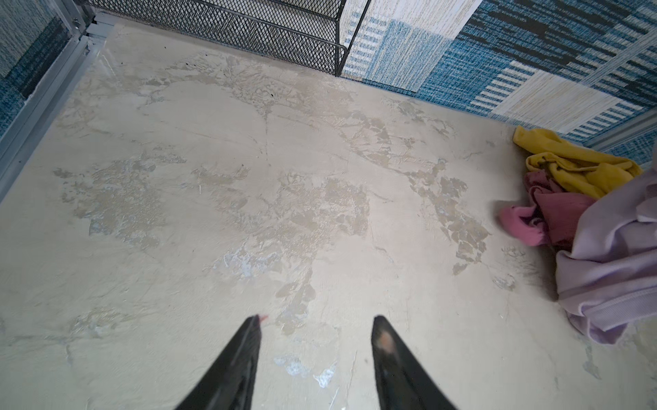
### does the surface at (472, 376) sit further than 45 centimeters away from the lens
no

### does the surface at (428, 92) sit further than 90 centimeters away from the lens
no

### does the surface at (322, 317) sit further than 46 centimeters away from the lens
no

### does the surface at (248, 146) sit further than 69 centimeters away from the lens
no

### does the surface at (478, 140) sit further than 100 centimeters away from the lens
no

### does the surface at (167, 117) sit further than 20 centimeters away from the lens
yes

